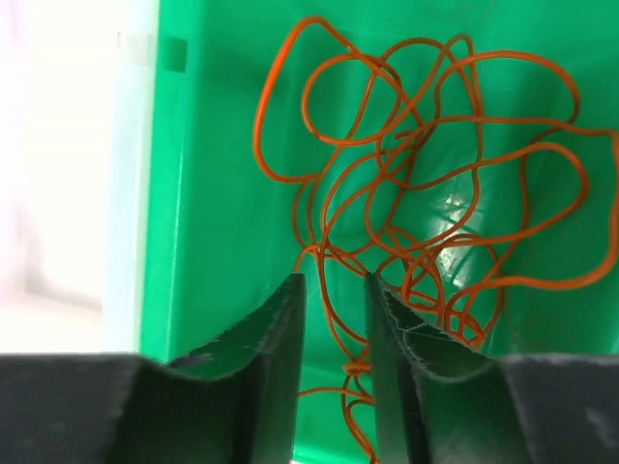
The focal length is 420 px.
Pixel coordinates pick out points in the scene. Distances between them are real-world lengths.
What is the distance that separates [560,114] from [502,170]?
29mm

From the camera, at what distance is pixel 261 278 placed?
0.164m

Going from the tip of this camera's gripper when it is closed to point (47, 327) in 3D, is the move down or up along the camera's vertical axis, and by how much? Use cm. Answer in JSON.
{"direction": "down", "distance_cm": 3.1}

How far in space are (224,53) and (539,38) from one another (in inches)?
4.14

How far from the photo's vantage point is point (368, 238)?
0.167 metres

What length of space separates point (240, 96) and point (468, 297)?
0.361 feet

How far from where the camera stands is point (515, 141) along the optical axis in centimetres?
14.6

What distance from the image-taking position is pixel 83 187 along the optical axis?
0.641 ft

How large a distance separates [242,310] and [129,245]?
5.2 centimetres

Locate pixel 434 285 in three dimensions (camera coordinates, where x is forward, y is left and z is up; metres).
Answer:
(0.164, -0.050, -0.021)

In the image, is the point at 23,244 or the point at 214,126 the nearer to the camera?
the point at 214,126

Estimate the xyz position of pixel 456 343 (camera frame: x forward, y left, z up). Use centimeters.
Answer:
(8.3, -3.0, -2.3)

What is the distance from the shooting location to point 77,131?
0.189m

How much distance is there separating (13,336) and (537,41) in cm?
27.7

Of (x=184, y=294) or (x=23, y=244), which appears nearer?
(x=184, y=294)

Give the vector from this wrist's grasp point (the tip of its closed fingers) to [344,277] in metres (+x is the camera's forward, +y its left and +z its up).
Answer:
(0.025, -0.006, -0.002)

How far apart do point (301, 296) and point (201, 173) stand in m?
0.044

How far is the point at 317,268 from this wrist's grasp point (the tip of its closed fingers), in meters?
0.025

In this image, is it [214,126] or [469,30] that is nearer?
[214,126]

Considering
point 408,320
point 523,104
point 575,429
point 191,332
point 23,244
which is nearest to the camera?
point 575,429

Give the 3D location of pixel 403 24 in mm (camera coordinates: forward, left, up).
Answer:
(146, -34, 74)

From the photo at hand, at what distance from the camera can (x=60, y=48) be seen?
181 mm

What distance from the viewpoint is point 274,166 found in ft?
0.496

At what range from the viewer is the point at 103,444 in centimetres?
3.1

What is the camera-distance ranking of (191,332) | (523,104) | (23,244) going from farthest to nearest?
(23,244)
(523,104)
(191,332)

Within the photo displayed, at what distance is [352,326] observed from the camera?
178mm

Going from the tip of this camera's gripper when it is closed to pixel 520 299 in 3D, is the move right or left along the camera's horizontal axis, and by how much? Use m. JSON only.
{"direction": "right", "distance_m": 0.064}
